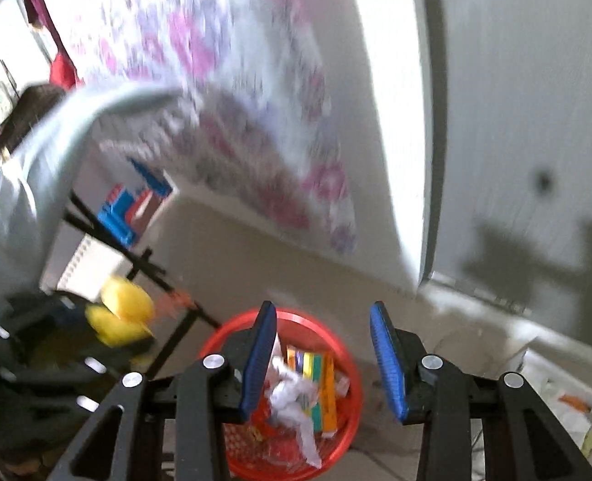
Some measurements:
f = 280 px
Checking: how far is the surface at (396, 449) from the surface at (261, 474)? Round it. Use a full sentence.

From the surface at (396, 449) to the surface at (261, 474) it is 42 centimetres.

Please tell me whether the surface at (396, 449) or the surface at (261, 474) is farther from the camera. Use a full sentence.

Between the surface at (261, 474) and the surface at (396, 449), the one that lies farther from the camera is the surface at (396, 449).

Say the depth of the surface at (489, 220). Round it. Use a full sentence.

The surface at (489, 220) appears at a camera distance of 36 centimetres.

